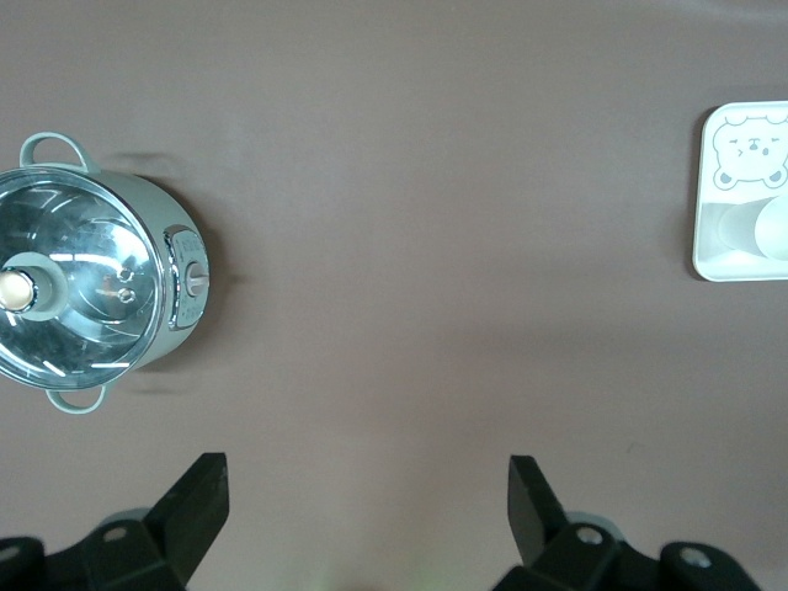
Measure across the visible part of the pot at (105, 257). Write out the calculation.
Physical span ≈ 25.3 cm
Edges: (104, 171), (104, 399)
Apparent span = 399 − 171 = 228 px
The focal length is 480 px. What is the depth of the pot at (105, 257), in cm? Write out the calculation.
Depth = focal length × physical span ÷ apparent span = 480 × 25.3 ÷ 228 = 53.3 cm
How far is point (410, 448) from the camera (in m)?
0.676
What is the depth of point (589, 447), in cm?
67.1
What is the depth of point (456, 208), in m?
0.619
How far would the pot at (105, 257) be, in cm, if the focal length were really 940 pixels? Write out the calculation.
Depth = focal length × physical span ÷ apparent span = 940 × 25.3 ÷ 228 = 104.3 cm
